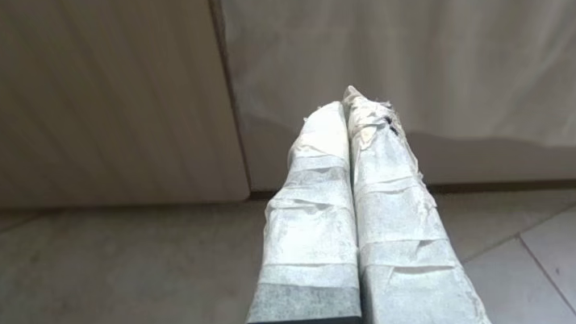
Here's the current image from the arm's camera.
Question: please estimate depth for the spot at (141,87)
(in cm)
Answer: 50.7 centimetres

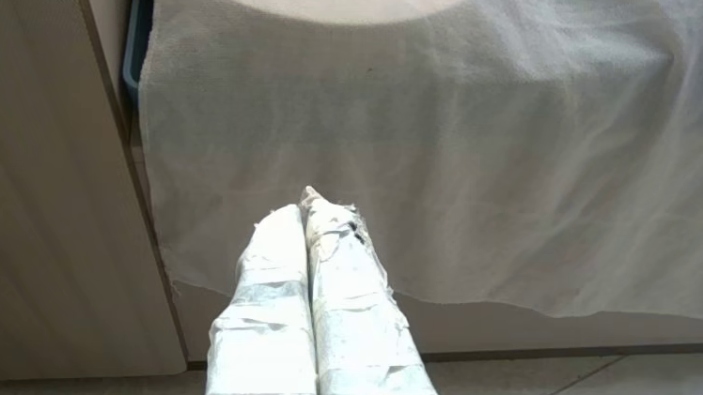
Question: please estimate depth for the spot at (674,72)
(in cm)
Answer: 40.2 centimetres

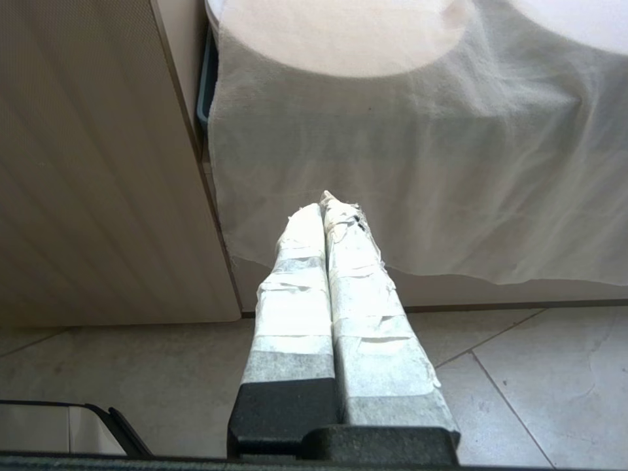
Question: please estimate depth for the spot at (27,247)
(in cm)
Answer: 45.4 centimetres

